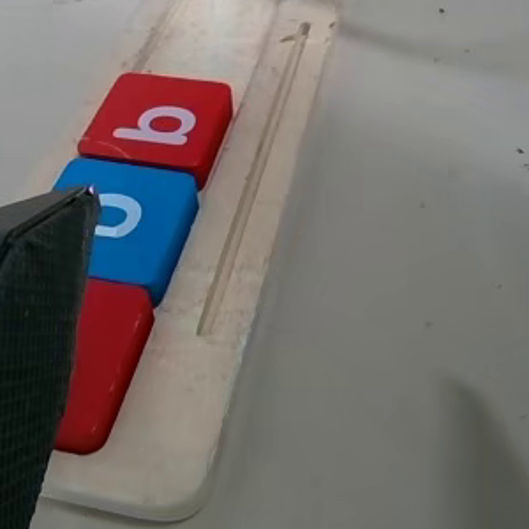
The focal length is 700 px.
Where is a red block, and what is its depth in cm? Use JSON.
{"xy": [166, 122], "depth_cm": 16.8}
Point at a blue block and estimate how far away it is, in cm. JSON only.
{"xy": [150, 205], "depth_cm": 14.8}
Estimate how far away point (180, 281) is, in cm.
14.0
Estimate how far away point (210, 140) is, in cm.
16.4
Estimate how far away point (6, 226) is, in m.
0.08
